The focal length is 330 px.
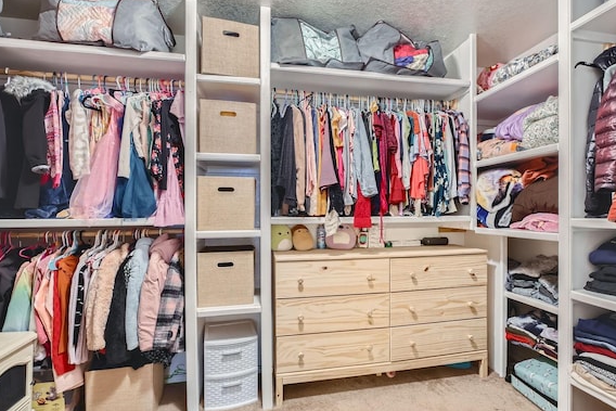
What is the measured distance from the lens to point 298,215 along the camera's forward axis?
6.68 feet

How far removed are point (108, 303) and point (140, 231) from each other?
48 cm

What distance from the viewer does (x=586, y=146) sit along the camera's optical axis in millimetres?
1405

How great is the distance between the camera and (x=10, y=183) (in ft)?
5.84

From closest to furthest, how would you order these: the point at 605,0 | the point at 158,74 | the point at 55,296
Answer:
the point at 605,0 < the point at 55,296 < the point at 158,74

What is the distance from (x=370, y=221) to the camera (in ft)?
6.50

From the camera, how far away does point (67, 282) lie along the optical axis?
68.2 inches

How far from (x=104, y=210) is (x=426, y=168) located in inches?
73.4

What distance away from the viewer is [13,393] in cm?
149

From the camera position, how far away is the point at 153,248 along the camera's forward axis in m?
1.86

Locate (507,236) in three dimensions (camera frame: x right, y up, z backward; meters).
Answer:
(1.32, -0.21, -2.13)

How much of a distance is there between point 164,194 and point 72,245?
1.99 feet

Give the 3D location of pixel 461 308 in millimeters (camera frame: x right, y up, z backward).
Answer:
(966, -648, -2038)

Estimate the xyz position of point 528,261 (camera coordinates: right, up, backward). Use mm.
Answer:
(1408, -360, -2050)

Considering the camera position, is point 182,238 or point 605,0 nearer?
point 605,0

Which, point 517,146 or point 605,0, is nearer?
point 605,0

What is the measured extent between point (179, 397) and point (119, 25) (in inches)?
82.3

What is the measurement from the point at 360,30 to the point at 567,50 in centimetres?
118

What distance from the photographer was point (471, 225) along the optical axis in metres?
2.17

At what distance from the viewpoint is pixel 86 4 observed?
175 centimetres

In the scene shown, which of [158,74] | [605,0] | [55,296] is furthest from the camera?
[158,74]

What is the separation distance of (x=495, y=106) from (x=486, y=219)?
0.80m
